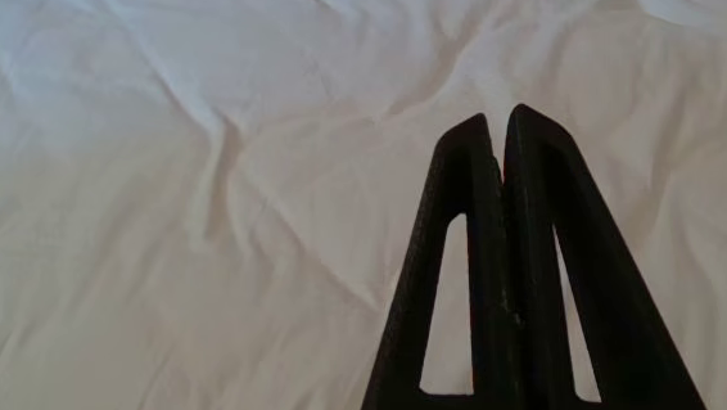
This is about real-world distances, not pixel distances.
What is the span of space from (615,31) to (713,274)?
0.267m

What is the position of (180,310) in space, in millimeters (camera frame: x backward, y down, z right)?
(-516, 63, -110)

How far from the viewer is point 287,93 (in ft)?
2.161

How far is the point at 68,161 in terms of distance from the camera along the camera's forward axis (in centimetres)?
61.6

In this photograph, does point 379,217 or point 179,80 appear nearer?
point 379,217

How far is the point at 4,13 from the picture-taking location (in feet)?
2.503

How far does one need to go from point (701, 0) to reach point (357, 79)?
316 mm

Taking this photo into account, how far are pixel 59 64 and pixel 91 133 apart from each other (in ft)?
0.334

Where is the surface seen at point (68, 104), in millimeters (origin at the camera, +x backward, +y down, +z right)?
(-663, -79, -228)

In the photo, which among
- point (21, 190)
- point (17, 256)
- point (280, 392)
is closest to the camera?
point (280, 392)

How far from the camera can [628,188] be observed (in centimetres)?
55.6

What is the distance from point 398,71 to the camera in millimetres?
671

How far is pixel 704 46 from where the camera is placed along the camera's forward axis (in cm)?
66.3

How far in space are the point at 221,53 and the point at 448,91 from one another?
0.197m

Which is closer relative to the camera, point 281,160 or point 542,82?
point 281,160

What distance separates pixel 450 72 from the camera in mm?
663

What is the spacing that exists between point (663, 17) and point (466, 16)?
169 millimetres

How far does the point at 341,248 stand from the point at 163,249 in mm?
115

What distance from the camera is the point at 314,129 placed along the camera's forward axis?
0.625 metres

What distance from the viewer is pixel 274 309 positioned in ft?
1.676

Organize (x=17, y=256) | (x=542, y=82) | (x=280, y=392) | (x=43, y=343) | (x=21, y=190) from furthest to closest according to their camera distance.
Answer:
(x=542, y=82) > (x=21, y=190) > (x=17, y=256) > (x=43, y=343) > (x=280, y=392)

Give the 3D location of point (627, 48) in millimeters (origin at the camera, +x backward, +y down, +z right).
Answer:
(-670, -130, 217)

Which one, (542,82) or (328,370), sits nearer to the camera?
(328,370)
